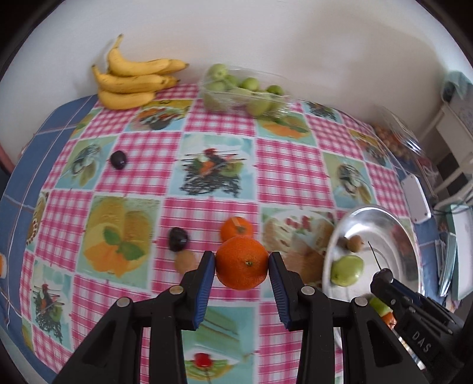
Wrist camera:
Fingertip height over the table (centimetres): 7.6
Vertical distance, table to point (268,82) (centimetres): 3.5
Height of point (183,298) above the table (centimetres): 12.6
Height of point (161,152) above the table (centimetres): 0.0
